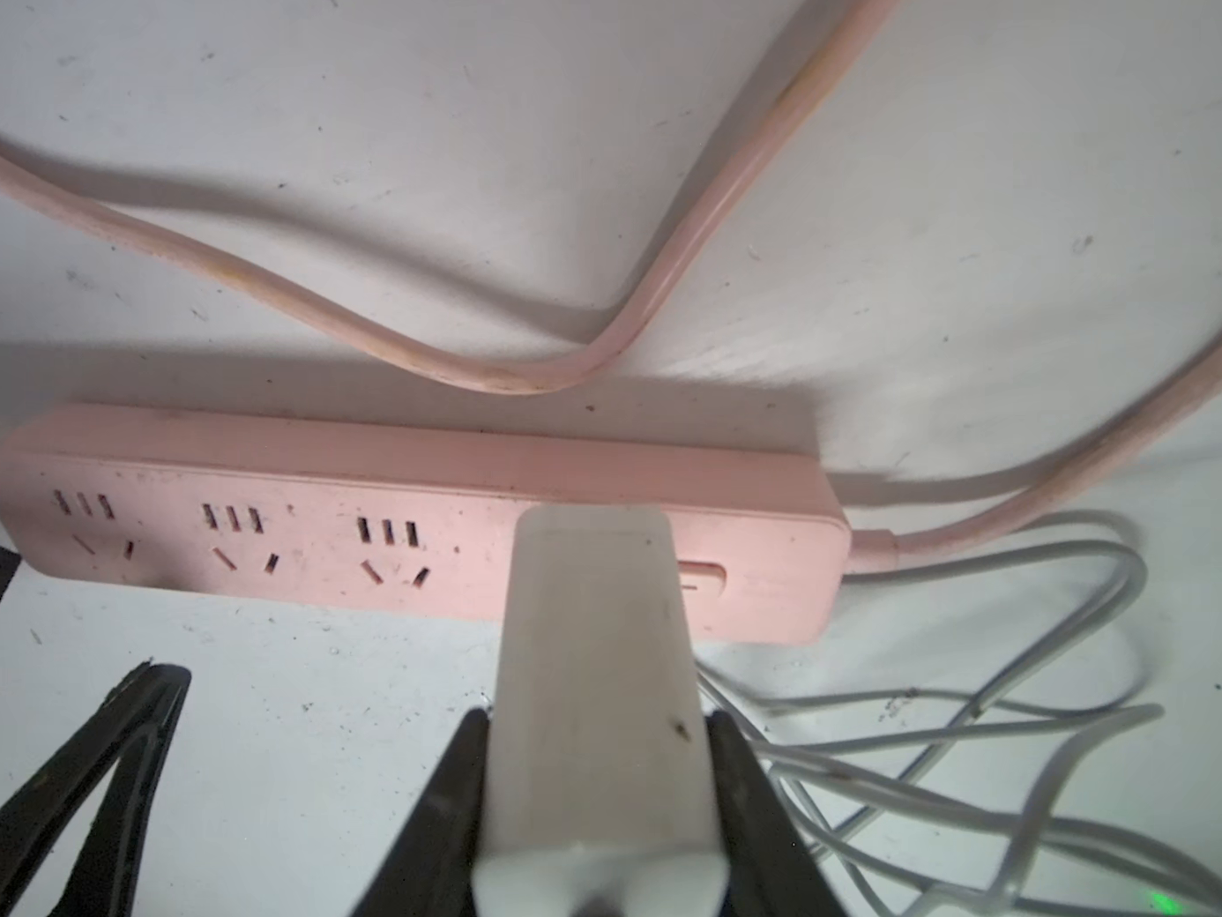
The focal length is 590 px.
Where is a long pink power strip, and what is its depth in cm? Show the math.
Position in the image: (352, 515)
Endpoints: (403, 612), (416, 429)
Size in pixels = sqrt((416 - 403)**2 + (612 - 429)**2) = 183 px
Real size ~ 4.8 cm
Distance from the camera = focal length * real size / size in pixels = 590 * 4.8 / 183 = 15.5 cm
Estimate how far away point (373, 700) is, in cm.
23.7
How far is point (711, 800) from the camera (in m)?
0.07
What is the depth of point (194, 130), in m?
0.14
